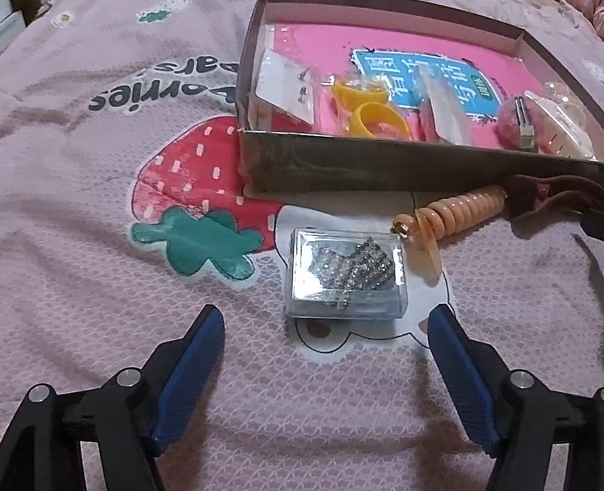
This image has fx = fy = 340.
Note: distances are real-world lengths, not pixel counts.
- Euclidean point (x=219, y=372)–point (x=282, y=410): 2.7 cm.
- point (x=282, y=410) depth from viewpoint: 11.1 cm.
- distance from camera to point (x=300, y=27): 27.1 cm.
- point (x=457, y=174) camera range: 15.9 cm.
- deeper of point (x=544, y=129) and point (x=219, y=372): Point (x=544, y=129).
